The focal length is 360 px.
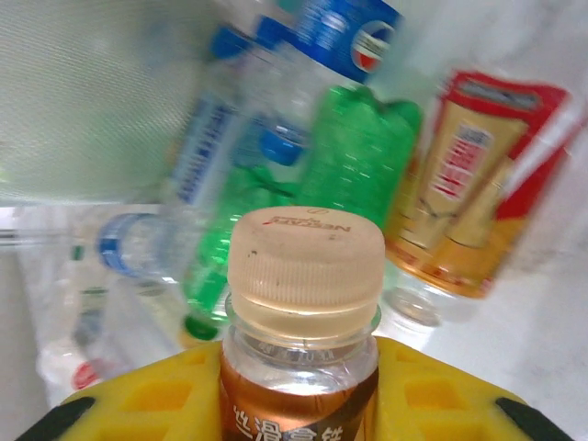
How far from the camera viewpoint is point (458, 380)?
70 millimetres

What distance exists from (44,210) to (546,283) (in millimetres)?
753

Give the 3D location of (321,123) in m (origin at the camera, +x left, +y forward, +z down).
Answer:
(-0.015, 0.201, -0.056)

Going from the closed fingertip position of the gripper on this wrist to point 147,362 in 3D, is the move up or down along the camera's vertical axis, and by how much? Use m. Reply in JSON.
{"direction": "down", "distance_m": 0.091}

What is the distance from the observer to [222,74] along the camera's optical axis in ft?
0.81

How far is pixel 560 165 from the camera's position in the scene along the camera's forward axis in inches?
5.42

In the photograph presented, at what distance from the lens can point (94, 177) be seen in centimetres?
26.3

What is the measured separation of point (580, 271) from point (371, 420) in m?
0.15

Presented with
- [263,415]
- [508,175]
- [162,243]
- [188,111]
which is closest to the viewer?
[263,415]

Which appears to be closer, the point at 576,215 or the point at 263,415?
the point at 263,415

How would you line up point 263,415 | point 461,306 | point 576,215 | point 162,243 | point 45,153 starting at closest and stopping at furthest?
point 263,415 → point 576,215 → point 461,306 → point 45,153 → point 162,243

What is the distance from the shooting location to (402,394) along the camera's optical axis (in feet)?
0.22

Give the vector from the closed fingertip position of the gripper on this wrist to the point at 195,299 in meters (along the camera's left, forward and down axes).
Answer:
(0.071, 0.167, 0.019)

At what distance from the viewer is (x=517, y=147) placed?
5.34 inches

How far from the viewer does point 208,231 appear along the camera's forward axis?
0.26 meters

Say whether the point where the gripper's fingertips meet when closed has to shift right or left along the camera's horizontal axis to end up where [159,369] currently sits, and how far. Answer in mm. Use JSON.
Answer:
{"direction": "left", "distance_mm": 29}

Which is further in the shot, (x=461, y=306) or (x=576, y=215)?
(x=461, y=306)

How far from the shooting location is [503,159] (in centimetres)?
13.8

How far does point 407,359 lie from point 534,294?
0.14 metres

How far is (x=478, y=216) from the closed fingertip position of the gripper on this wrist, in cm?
9.9

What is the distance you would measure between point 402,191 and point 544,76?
3.59 inches

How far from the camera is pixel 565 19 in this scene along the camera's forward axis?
17.1cm

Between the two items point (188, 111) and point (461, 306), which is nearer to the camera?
point (461, 306)

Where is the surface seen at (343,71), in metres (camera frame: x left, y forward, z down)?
(-0.028, 0.203, -0.086)

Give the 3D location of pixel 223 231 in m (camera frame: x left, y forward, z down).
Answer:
(0.048, 0.248, 0.006)

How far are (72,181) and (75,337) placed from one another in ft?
0.85
